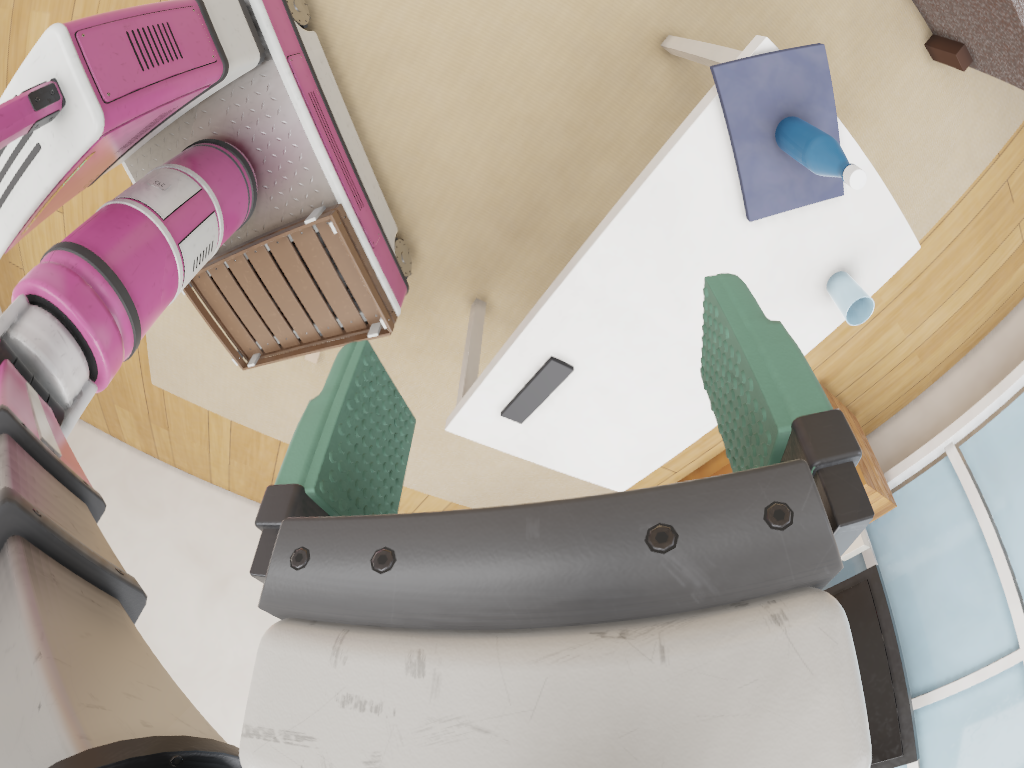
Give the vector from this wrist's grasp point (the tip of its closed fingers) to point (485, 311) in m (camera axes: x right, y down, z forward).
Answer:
(-0.089, -0.213, 1.231)

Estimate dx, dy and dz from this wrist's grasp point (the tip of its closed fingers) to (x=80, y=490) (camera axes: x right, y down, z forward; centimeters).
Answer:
(-29.1, 7.8, 6.3)

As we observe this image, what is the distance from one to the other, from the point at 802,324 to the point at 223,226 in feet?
3.776

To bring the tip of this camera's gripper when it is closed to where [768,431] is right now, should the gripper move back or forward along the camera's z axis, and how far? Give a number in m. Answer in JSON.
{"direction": "back", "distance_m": 0.053}

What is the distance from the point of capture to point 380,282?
3.271ft

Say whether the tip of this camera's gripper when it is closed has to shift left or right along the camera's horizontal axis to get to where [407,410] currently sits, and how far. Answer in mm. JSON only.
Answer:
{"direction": "left", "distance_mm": 43}

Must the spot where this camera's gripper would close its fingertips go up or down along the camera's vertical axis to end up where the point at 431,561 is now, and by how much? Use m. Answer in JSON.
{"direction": "down", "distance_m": 0.035}

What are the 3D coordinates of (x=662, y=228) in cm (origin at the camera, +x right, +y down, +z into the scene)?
(24.0, -24.8, 66.3)

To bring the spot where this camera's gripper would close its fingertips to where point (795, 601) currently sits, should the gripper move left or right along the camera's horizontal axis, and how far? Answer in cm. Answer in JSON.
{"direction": "right", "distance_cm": 2.9}

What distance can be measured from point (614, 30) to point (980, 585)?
221.5 centimetres

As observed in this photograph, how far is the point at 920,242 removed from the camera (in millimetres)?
1043

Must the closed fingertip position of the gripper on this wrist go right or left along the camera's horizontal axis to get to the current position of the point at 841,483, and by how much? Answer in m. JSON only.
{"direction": "right", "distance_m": 0.047}

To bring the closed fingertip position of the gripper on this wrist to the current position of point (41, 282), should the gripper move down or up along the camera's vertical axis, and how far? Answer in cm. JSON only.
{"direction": "up", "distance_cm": 12.4}

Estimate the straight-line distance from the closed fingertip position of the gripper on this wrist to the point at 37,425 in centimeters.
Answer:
37.1

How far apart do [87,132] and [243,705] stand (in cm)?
257.5

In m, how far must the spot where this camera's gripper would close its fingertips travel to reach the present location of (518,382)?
0.795

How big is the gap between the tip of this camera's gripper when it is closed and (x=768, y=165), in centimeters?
65.0

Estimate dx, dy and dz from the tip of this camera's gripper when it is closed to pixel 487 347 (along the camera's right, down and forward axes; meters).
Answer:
(-0.089, -0.111, 1.337)

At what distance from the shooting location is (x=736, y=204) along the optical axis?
2.030 ft

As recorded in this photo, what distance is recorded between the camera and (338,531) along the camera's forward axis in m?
0.073
